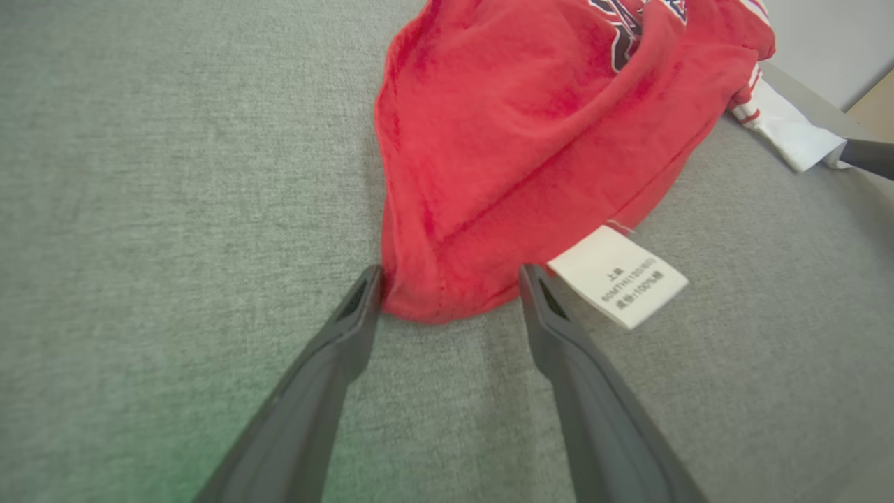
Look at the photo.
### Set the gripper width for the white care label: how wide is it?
3.1cm.

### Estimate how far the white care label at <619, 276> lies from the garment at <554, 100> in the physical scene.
8.5cm.

